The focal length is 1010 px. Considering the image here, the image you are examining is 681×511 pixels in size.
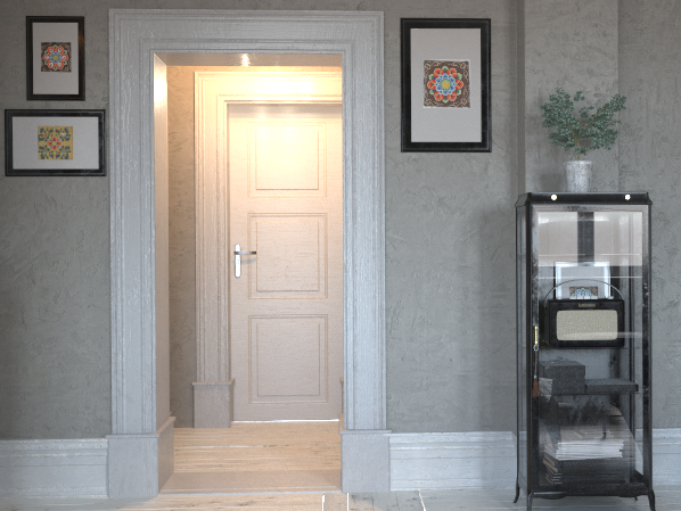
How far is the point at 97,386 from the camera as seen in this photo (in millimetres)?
5079

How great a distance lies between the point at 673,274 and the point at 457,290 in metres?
1.12

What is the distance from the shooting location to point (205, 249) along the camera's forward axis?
22.5 feet

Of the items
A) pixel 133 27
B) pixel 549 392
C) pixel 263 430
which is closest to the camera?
pixel 549 392

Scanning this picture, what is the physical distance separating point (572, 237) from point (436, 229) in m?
0.83

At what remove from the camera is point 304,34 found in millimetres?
5034

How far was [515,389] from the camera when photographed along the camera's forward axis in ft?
16.7

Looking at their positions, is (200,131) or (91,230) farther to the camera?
(200,131)

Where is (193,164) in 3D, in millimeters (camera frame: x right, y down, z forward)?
(-988, -614, 6863)

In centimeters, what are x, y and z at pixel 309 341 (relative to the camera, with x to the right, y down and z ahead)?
(-21, 60, 705)

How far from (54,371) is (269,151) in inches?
99.0

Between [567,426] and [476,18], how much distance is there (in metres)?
2.07

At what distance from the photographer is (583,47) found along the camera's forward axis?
4856 mm

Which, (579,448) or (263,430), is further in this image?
(263,430)

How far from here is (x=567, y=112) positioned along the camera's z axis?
4461 millimetres

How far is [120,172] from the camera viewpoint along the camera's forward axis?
16.6 feet

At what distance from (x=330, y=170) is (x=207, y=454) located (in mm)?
2166

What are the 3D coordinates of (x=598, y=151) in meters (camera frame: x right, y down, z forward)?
(1.26, -0.51, 4.86)

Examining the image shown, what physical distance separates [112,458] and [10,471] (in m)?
0.50

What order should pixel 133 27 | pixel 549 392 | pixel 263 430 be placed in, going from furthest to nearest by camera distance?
pixel 263 430 → pixel 133 27 → pixel 549 392

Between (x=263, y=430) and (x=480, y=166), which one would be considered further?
(x=263, y=430)

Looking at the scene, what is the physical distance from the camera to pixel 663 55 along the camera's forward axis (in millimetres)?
5054

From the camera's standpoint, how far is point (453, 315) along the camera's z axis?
5.07 m
